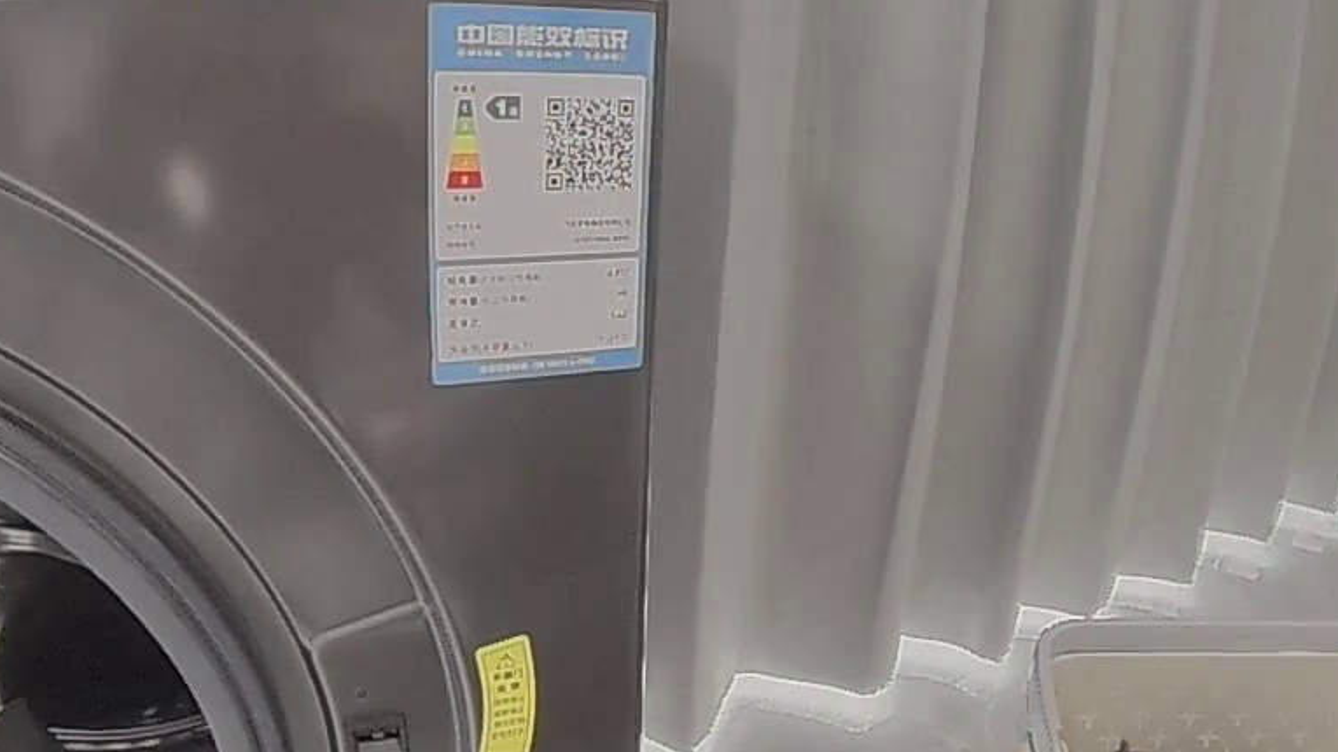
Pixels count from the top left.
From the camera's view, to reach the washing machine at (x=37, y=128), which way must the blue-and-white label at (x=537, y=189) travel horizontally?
Left.

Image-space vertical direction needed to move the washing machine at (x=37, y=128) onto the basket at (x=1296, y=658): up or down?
Down.

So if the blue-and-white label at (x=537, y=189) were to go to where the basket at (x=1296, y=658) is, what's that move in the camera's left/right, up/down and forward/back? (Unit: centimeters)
Right by 49.6 centimetres, down by 28.4 centimetres, forward by 29.1 centimetres.

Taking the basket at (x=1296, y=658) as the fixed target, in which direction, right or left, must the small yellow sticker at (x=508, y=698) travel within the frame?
Right.

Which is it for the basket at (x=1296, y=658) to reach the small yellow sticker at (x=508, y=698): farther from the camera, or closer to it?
Closer.

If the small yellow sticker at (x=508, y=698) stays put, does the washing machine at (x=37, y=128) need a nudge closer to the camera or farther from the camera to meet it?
Farther.

